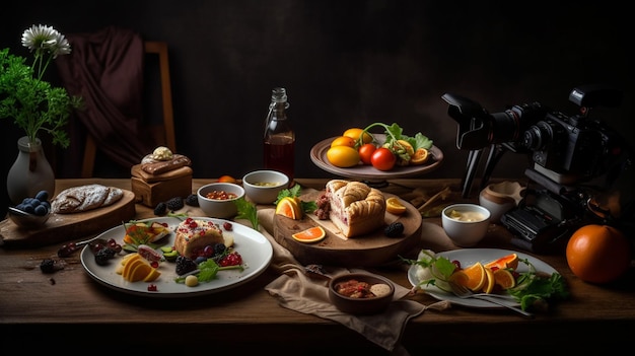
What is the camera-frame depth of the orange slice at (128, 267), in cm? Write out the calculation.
Opposite edges: (138, 253), (122, 276)
True size across the line of sight ≈ 8.3 cm
Size in pixels = sqrt((138 - 122)^2 + (276 - 253)^2) = 28 px
Focal length ≈ 650 px
Distance = focal length * true size / size in pixels = 650 * 8.3 / 28 = 192.7 cm
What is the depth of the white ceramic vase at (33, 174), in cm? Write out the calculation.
Opposite edges: (23, 136), (23, 200)
True size across the line of sight ≈ 23.3 cm
Size in pixels = 200 - 136 = 64 px
Distance = focal length * true size / size in pixels = 650 * 23.3 / 64 = 236.6 cm
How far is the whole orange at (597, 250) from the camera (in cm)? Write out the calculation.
Opposite edges: (565, 254), (630, 254)
True size across the line of sight ≈ 19.2 cm
Size in pixels = 630 - 565 = 65 px
Distance = focal length * true size / size in pixels = 650 * 19.2 / 65 = 192.0 cm
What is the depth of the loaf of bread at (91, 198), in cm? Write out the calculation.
Opposite edges: (50, 204), (123, 191)
True size across the line of sight ≈ 26.2 cm
Size in pixels = sqrt((123 - 50)^2 + (204 - 191)^2) = 74 px
Distance = focal length * true size / size in pixels = 650 * 26.2 / 74 = 230.1 cm
